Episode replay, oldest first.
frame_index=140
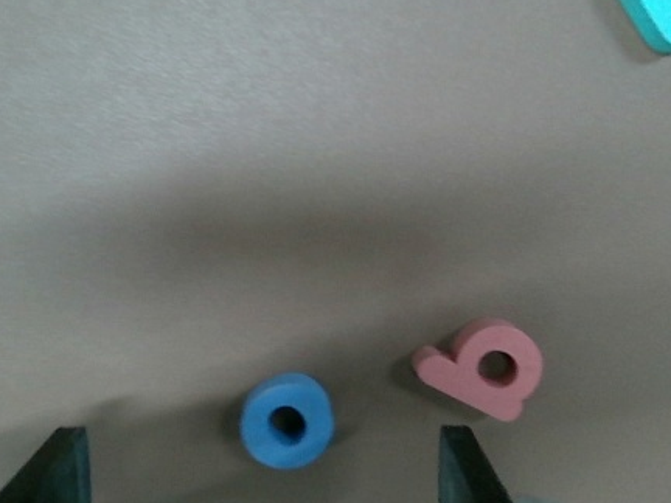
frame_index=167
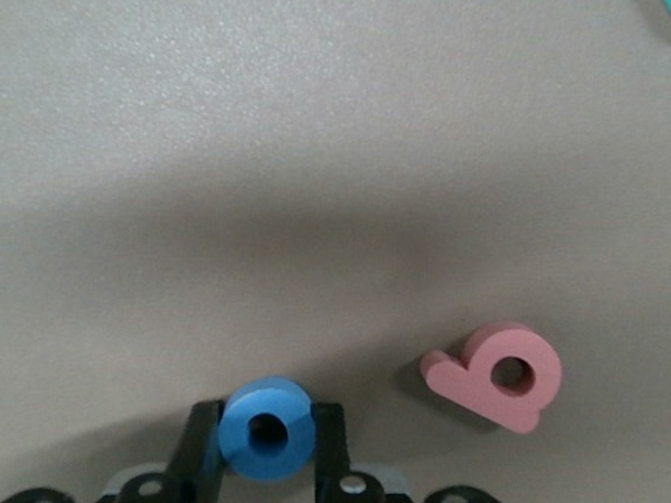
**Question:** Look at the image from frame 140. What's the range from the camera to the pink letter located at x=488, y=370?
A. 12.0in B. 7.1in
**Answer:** B. 7.1in

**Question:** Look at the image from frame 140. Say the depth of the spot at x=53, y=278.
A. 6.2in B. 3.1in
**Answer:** A. 6.2in

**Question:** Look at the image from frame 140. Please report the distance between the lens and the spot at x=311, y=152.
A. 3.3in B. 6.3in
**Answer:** B. 6.3in

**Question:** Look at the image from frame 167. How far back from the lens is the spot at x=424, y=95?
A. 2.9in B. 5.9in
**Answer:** B. 5.9in

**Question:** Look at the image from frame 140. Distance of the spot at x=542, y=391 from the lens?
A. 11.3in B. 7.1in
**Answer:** B. 7.1in

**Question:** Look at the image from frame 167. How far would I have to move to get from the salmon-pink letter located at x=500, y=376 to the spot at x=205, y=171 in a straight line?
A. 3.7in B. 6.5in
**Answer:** A. 3.7in

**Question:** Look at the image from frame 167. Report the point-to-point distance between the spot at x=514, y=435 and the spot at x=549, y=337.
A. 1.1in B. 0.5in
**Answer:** A. 1.1in

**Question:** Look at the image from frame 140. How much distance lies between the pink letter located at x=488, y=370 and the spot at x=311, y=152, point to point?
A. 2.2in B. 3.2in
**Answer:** B. 3.2in

